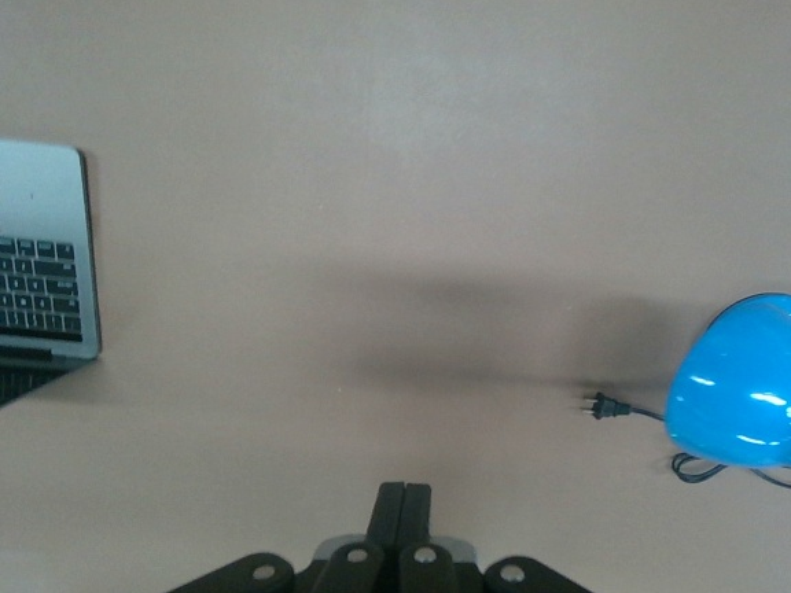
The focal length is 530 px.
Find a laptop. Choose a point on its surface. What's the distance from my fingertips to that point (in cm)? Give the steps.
Where the fingertips would meet: at (407, 516), depth ≈ 16.4 cm
Laptop: at (50, 328), depth ≈ 54.0 cm
Forward = object depth - fingertip depth = 54.0 - 16.4 = 37.6 cm
Right of the fingertips ≈ -39.2 cm
Down from the fingertips ≈ -5.4 cm
Distance = sqrt(forward^2 + right^2 + down^2) = sqrt(37.6^2 + (-39.2)^2 + (-5.4)^2) = 54.6 cm
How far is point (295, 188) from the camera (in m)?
0.51
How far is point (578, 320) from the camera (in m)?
0.55
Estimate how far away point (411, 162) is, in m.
0.50
